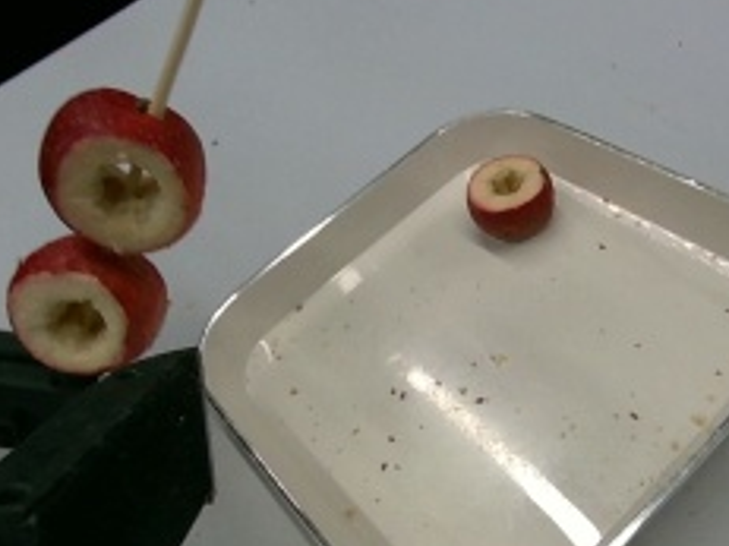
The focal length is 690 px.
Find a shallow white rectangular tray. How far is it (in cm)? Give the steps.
Position in the image: (478, 392)
Endpoints: (312, 539), (676, 175)
Size in the image = √((676 − 312)² + (539 − 175)²) = 515 px
Actual size ≈ 15.1 cm
Distance from the camera = focal length × actual size / size in the image = 690 × 15.1 / 515 = 20.2 cm
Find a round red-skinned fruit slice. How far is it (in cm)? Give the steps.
Position in the image: (121, 153)
Endpoints: (41, 141), (200, 202)
Size in the image = √((200 − 41)² + (202 − 141)²) = 170 px
Actual size ≈ 3.2 cm
Distance from the camera = focal length × actual size / size in the image = 690 × 3.2 / 170 = 13.0 cm
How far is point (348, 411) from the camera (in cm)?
21.3
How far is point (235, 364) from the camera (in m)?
0.234
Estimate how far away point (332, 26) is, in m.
0.373
